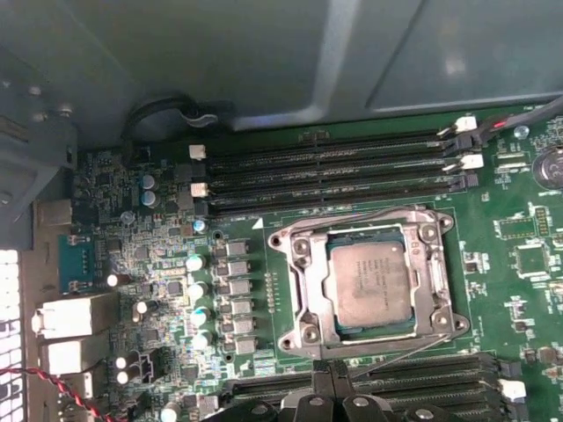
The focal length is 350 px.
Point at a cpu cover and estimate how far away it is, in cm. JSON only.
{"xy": [431, 303], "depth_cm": 18.2}
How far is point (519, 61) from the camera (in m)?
0.153
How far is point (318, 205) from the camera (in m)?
0.194
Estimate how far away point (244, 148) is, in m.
0.199
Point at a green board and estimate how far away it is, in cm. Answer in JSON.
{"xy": [519, 300], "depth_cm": 18.9}
